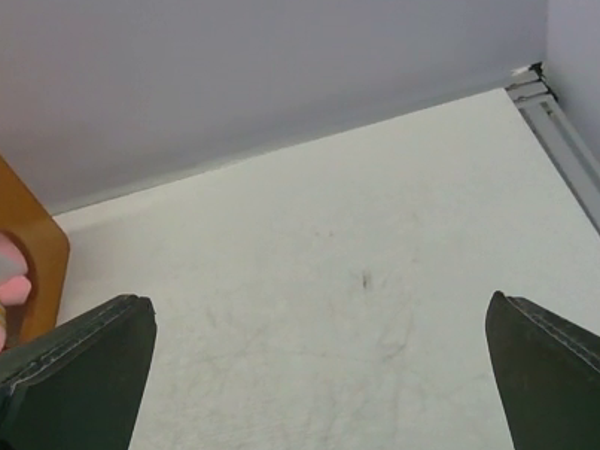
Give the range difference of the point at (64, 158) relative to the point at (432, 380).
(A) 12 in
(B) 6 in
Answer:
(A) 12 in
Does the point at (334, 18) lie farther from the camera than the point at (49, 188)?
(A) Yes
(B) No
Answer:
(B) No
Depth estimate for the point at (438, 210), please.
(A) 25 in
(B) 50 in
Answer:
(A) 25 in
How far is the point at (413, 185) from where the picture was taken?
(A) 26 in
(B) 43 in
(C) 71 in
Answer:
(A) 26 in
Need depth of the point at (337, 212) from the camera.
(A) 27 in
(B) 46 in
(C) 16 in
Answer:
(A) 27 in
